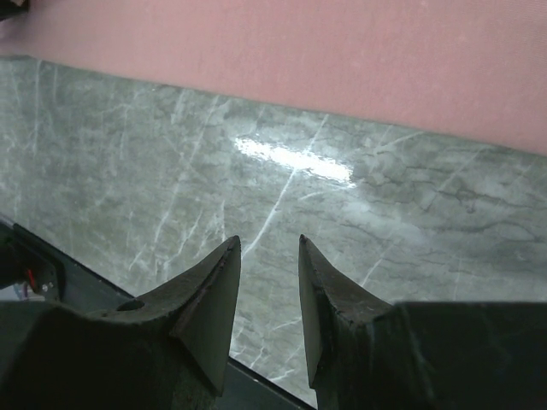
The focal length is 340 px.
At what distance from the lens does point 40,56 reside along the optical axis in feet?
1.01

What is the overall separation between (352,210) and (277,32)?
11.3 centimetres

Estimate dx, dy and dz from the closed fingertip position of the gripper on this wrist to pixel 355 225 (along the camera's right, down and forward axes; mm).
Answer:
(51, -5, 58)

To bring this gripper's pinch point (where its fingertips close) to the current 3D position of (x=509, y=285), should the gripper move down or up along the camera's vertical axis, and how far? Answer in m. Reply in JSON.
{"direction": "down", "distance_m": 0.024}

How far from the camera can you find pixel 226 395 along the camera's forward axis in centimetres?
31.9

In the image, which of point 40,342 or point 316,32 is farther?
point 316,32

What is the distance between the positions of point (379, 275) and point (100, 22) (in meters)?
0.28

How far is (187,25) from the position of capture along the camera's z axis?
219mm

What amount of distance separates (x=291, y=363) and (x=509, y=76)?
23.9 cm

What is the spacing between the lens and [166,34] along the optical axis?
0.23 metres

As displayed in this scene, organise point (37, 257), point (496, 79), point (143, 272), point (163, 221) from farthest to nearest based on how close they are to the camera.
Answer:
point (37, 257) > point (143, 272) > point (163, 221) > point (496, 79)

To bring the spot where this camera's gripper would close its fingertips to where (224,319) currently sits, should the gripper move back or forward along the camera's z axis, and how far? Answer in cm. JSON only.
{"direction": "back", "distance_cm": 3.5}

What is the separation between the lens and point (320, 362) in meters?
0.07

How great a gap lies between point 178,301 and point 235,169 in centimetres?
17.0

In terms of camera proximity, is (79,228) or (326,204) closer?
(326,204)

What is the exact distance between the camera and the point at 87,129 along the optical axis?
0.32 meters

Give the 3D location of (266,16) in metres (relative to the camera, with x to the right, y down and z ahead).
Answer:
(-0.008, -0.108, 0.192)

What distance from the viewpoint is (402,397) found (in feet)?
0.11

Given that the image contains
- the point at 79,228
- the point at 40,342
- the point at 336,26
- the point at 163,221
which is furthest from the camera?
the point at 79,228

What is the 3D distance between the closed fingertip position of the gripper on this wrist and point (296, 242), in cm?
8.5

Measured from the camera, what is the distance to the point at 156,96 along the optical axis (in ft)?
0.85

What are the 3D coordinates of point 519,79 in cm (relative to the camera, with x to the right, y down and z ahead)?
(10.5, -5.5, 14.7)

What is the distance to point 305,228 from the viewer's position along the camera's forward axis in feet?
0.74

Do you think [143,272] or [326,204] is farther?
[143,272]

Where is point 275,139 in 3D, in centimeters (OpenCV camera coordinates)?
(-0.3, -4.1, 21.8)

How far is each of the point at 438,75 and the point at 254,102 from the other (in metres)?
0.11

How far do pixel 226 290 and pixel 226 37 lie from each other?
0.532 feet
